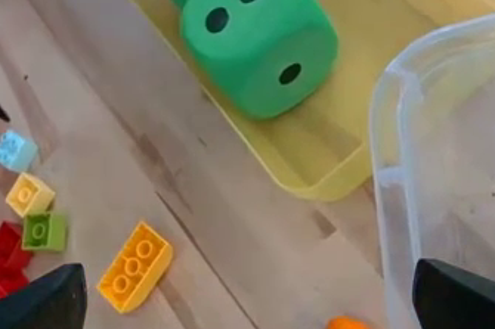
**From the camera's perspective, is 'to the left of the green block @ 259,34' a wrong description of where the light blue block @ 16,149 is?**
no

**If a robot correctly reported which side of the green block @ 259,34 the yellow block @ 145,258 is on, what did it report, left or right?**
left

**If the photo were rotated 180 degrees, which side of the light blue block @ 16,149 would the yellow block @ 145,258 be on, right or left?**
left

